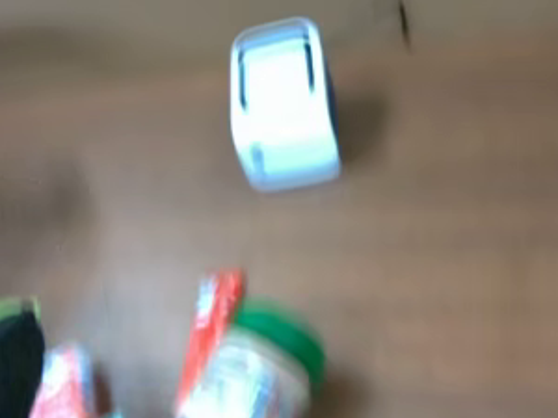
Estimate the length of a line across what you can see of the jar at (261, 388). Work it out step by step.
True span ≈ 6.2 cm
Endpoints: (211, 360), (303, 412)
Span in pixels = √((303 - 211)² + (412 - 360)²) = 106 px
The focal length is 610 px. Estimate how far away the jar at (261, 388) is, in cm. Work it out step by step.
Depth = focal length · true span / span in pixels = 610 · 6.2 / 106 = 35.7 cm
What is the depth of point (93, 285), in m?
0.533
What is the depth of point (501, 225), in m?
0.459
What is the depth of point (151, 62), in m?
0.762
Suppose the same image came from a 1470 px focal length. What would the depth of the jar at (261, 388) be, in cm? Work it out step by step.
Depth = focal length · true span / span in pixels = 1470 · 6.2 / 106 = 86.0 cm
